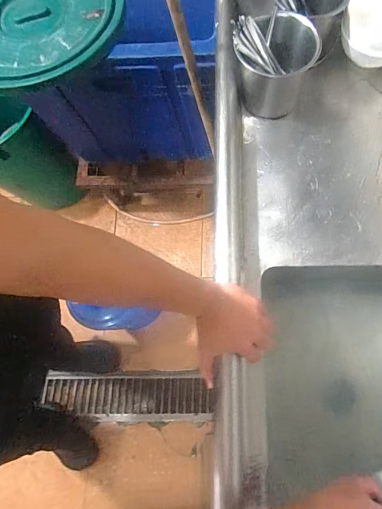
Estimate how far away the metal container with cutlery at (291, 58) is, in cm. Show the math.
Endpoints: (278, 12), (278, 119)
Actual size: about 20.8 cm
Size in pixels = 119 - 12 = 107 px
Focal length: about 320 px
Depth = focal length * actual size / size in pixels = 320 * 20.8 / 107 = 62.2 cm
